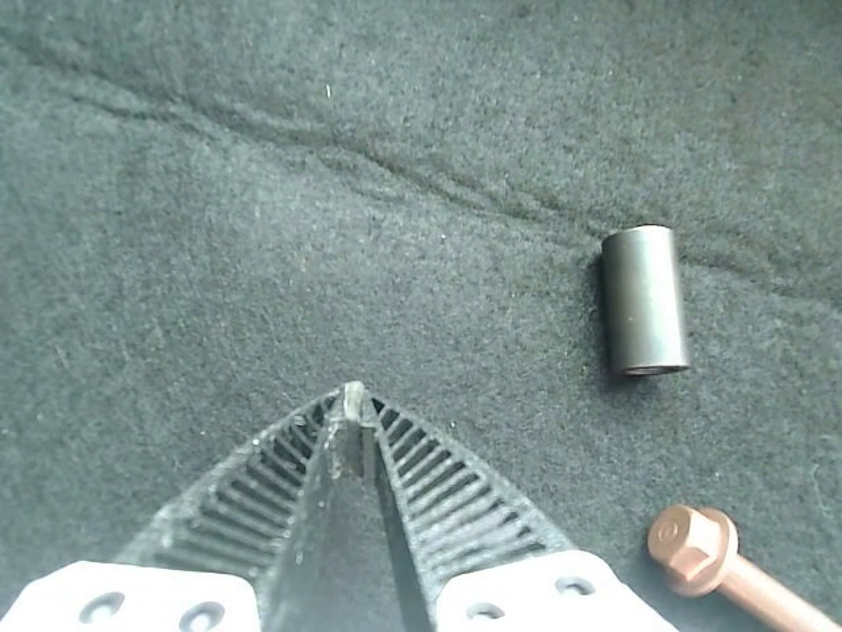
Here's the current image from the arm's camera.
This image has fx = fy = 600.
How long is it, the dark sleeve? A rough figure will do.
3 centimetres
